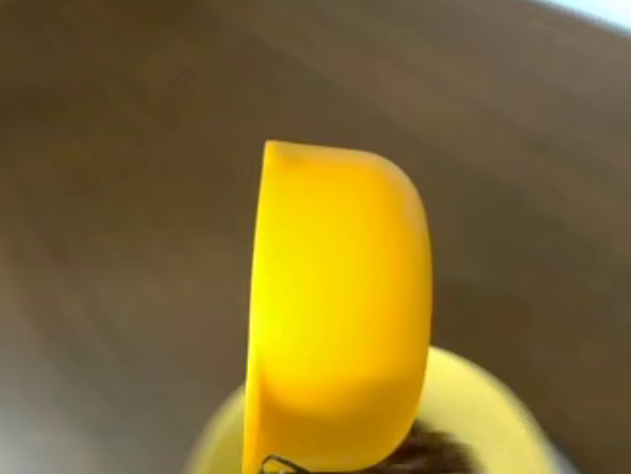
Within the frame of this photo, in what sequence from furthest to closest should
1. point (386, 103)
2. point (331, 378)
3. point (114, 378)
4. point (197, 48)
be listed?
point (197, 48) > point (386, 103) > point (114, 378) > point (331, 378)

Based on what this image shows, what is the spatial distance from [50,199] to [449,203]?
30.3cm

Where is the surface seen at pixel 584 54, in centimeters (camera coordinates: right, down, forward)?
(17.5, -11.9, 44.2)

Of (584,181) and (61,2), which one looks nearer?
(584,181)

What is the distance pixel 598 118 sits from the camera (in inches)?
15.79

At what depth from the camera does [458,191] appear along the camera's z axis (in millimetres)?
390

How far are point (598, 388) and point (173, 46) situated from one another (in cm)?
46.0

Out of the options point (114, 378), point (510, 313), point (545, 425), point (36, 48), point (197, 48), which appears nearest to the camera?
point (545, 425)

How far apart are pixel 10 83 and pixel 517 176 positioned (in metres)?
0.501

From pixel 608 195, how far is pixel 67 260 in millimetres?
342

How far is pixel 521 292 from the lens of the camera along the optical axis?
335 millimetres

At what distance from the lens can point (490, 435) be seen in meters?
0.225

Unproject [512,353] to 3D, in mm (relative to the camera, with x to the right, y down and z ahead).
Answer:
(94, 56, 313)

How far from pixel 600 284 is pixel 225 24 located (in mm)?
408

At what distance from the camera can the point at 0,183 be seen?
1.697 feet

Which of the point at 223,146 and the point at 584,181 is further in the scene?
the point at 223,146

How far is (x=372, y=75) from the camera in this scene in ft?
1.588

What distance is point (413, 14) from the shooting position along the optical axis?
20.56 inches

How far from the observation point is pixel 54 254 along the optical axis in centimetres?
44.3

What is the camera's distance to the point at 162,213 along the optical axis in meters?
0.443

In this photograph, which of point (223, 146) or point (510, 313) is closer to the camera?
point (510, 313)

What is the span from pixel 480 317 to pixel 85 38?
0.511 meters

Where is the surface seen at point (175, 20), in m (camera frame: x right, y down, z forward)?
(-0.135, -0.207, 0.617)
